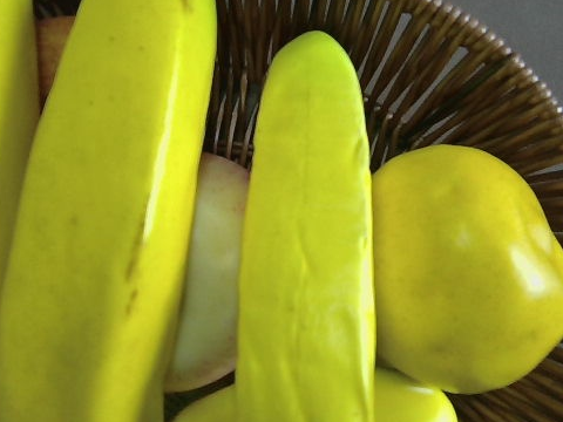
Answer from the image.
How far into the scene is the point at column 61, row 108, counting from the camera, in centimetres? ~13.3 centimetres.
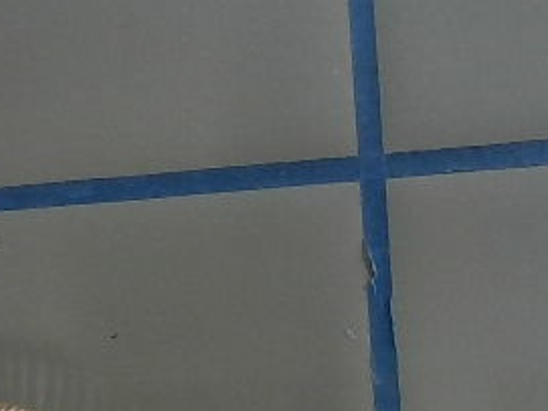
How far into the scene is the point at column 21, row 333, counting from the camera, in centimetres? ~38.9 centimetres.
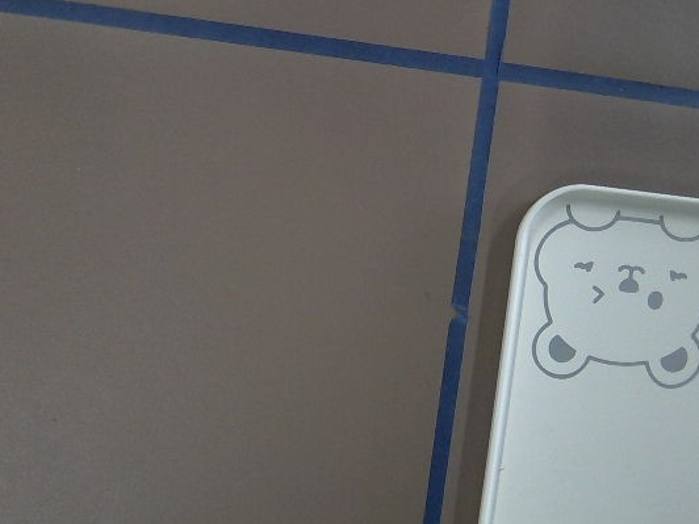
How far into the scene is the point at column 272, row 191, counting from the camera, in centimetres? ~33.2 centimetres.
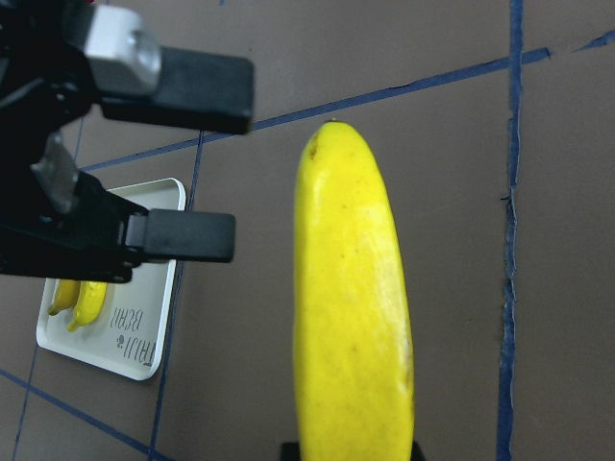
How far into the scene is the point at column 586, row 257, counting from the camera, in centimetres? ~29.1 centimetres.
